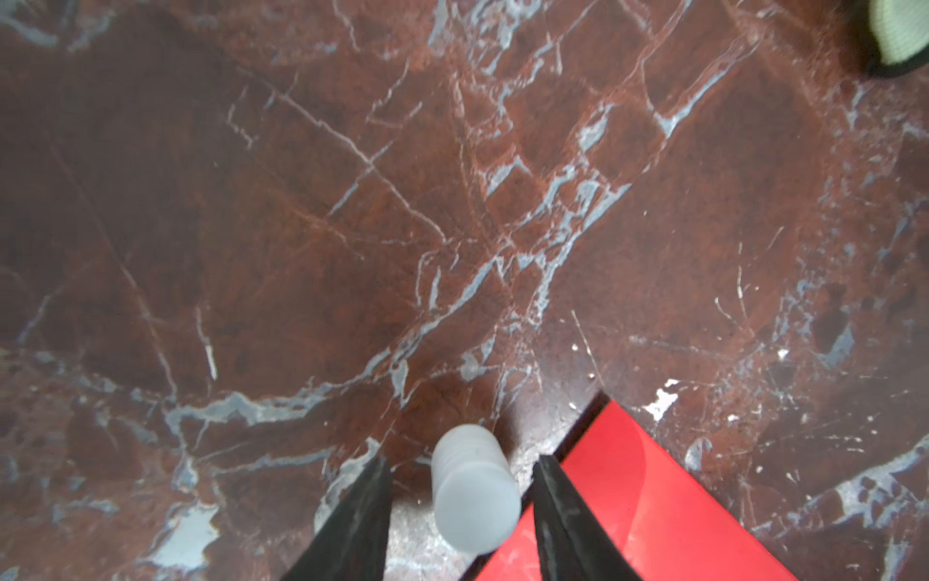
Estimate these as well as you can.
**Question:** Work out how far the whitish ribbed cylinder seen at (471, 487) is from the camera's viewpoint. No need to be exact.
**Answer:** 0.08 m

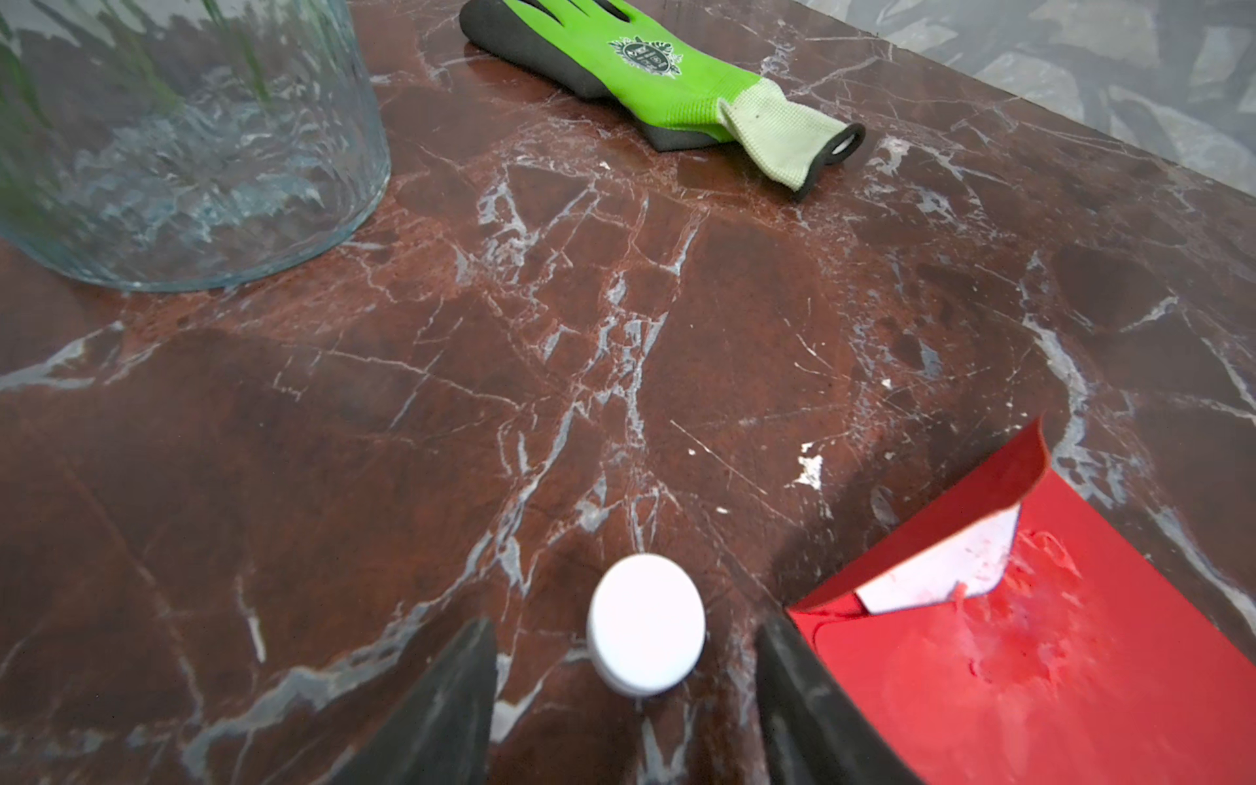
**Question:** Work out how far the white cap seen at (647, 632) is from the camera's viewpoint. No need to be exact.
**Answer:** 0.09 m

